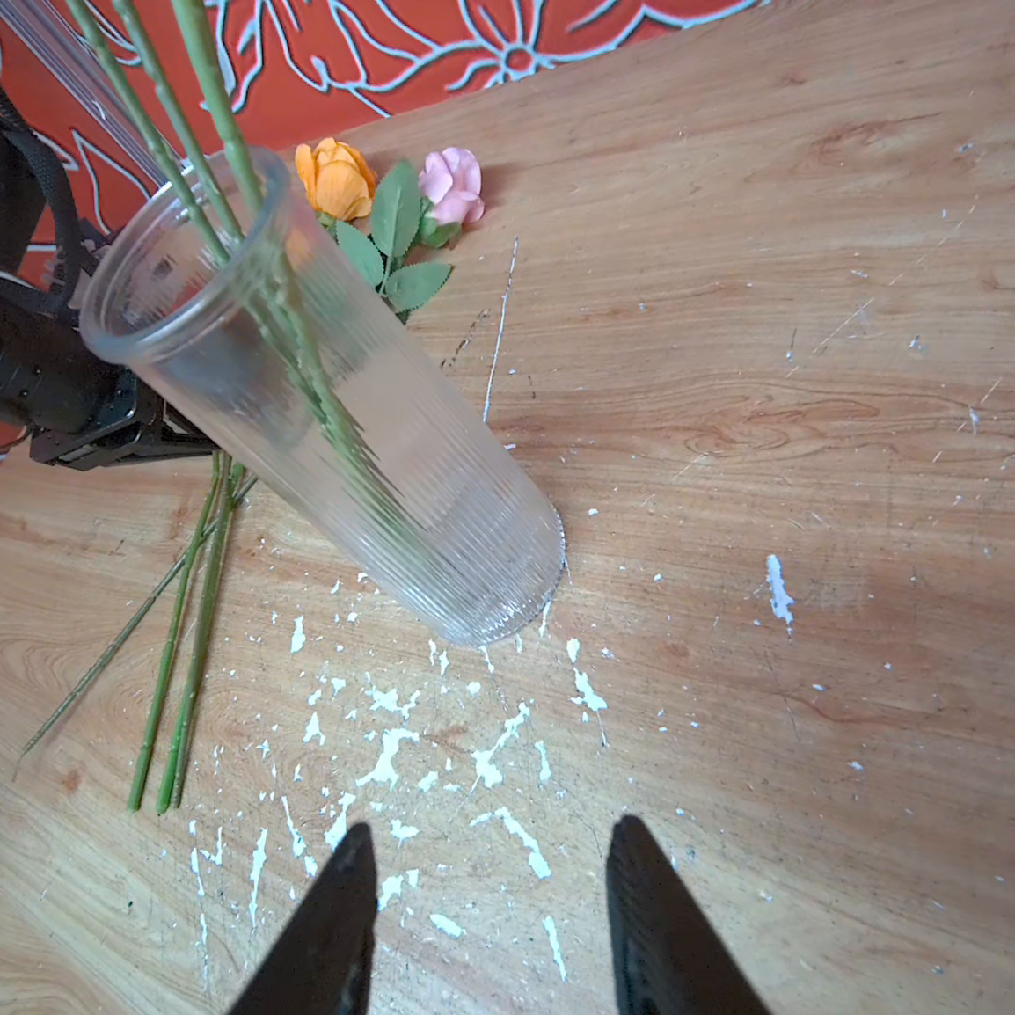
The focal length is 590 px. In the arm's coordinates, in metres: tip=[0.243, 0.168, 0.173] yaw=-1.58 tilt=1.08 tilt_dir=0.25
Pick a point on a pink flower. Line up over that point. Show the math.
Pink flower: at (448, 170)
Spot straight below the gripper: (673, 874)
Error right in the picture: about -0.082 m
Error up in the picture: about 0.404 m
Picture right, in the arm's axes = (cos(yaw), sin(yaw)) = (cos(-1.58), sin(-1.58)) = (-0.009, -1.000)
Picture up, in the arm's axes = (-sin(yaw), cos(yaw)) = (1.000, -0.009)
Move = error right * picture right + error up * picture up = -0.082 * (-0.009, -1.000) + 0.404 * (1.000, -0.009) = (0.405, 0.078) m
Target = tip + move = (0.243, 0.168) + (0.405, 0.078) = (0.648, 0.246) m
Length of the move = sqrt(0.405^2 + 0.078^2) = 0.412 m
Lined up to begin with (within 0.02 m)? 0.412 >= 0.02, so no
